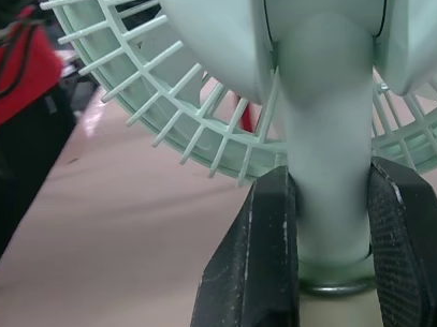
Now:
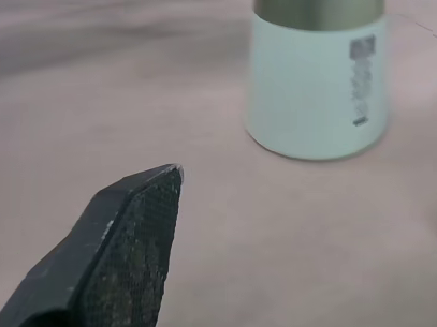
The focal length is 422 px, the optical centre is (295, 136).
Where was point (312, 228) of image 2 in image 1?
out of view
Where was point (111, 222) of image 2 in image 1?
on the gripper
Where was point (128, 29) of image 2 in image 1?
hidden
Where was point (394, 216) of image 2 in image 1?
out of view
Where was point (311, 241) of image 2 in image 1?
out of view
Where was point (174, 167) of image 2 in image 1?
on the gripper
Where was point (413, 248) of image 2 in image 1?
out of view
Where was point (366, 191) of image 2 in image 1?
out of view
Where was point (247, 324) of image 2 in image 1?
out of view
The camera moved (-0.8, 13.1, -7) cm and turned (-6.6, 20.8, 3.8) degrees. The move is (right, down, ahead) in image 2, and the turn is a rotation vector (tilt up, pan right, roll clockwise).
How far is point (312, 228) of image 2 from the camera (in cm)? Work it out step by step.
In image 1: out of view, so can't triangulate
Depth ≈ 17.4 cm
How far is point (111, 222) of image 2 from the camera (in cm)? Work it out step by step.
In image 1: it moves with the camera, so can't triangulate
Depth ≈ 6.6 cm
